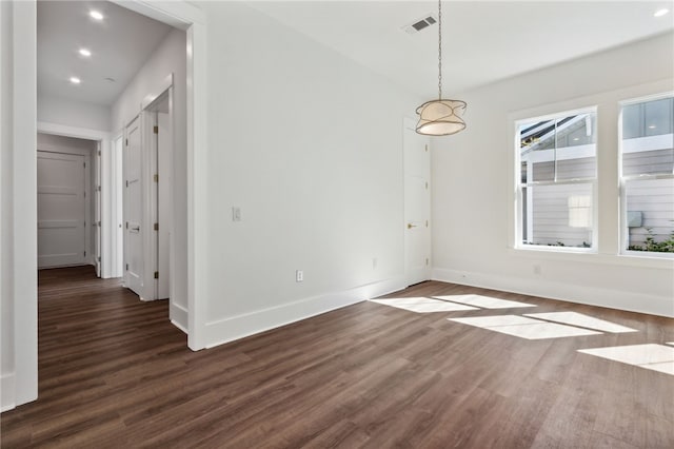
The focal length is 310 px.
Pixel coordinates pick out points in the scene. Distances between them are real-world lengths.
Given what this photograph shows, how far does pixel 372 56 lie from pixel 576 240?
371 cm

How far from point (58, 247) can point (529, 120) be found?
954cm

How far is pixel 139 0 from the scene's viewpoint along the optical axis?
2.28 meters

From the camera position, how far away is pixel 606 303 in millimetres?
3896

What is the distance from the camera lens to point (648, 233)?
375 cm

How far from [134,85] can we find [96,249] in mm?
3501

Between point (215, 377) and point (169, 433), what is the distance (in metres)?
0.57

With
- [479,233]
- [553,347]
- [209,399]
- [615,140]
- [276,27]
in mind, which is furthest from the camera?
[479,233]

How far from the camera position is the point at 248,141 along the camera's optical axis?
2.99 meters

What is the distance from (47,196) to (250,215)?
663cm

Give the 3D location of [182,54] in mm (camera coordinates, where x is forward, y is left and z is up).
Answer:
(3064, 1525, 1682)

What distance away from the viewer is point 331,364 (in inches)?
94.4

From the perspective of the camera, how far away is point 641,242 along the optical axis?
12.4 feet

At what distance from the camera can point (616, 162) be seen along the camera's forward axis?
383 cm

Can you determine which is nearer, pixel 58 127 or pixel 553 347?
pixel 553 347

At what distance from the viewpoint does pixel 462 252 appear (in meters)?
5.18

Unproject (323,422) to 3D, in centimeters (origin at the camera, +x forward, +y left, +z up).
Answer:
(172, 7, -109)

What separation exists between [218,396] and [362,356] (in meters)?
1.12

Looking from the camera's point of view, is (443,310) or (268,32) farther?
(443,310)

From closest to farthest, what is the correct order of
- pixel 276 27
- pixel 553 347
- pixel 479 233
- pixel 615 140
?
pixel 553 347 → pixel 276 27 → pixel 615 140 → pixel 479 233

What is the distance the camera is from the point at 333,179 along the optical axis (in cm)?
384

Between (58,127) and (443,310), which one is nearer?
(443,310)

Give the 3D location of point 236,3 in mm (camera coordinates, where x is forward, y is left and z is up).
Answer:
(2875, 933, 2047)
